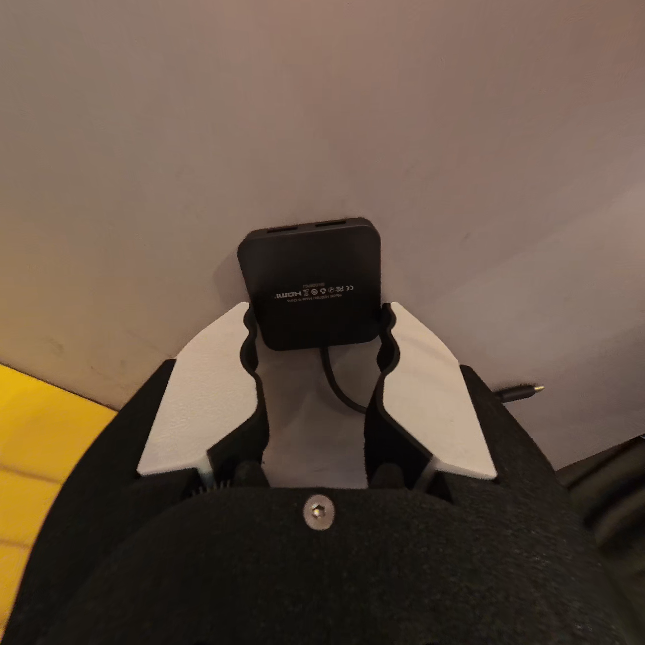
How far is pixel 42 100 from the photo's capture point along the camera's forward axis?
97 millimetres

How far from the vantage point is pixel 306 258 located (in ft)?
0.38

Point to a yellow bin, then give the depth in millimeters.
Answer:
(42,436), 141 millimeters

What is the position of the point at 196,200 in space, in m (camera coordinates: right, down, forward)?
(-0.054, -0.053, 0.116)

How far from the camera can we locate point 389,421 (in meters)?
0.07

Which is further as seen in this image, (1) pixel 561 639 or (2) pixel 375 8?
(2) pixel 375 8

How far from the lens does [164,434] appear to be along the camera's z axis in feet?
0.22

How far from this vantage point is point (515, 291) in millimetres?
148

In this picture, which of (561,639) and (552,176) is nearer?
(561,639)

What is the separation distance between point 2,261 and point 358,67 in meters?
0.18

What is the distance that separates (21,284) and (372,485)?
18.4cm

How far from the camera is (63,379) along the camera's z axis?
0.17 m

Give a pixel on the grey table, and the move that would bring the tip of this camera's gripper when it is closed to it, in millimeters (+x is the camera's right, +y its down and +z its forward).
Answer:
[314, 122], offset (-2, -68, -40)

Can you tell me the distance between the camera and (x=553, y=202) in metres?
0.12

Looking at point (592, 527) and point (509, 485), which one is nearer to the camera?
point (509, 485)

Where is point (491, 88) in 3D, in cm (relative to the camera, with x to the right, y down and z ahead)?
(6.3, -8.7, 10.0)

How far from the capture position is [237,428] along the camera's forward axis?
0.07 metres

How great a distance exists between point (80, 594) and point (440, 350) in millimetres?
100

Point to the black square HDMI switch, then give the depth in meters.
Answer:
(309, 283), 0.121 meters
